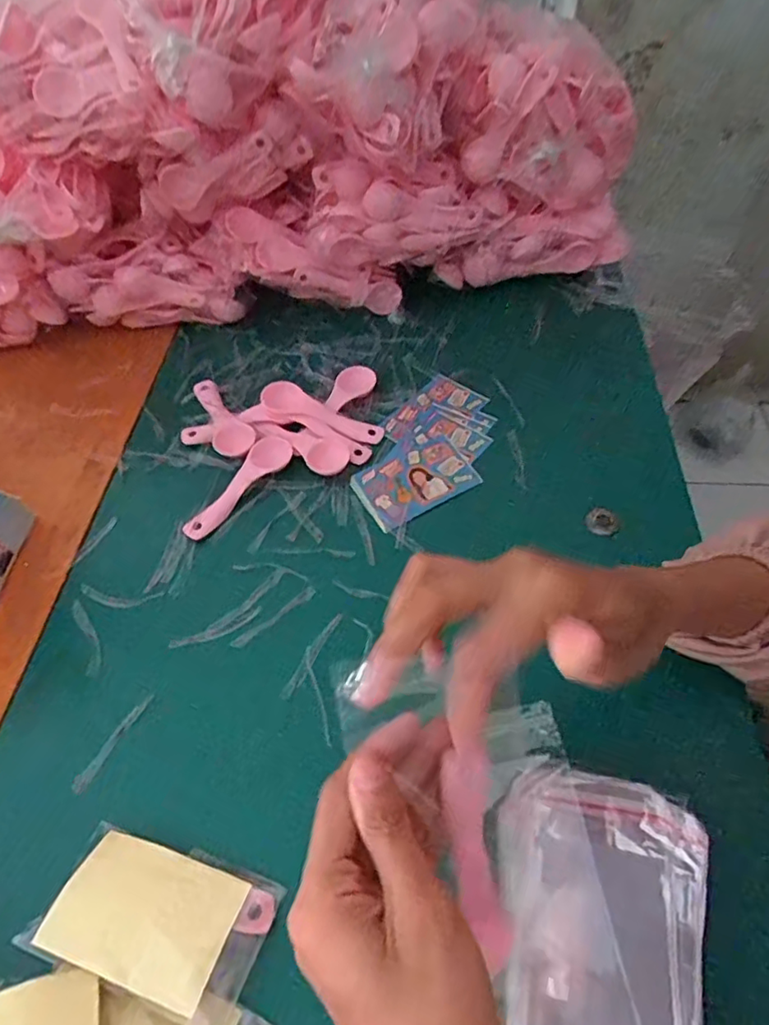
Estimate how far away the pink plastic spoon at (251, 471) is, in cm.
48.1
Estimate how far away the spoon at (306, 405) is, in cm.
51.6
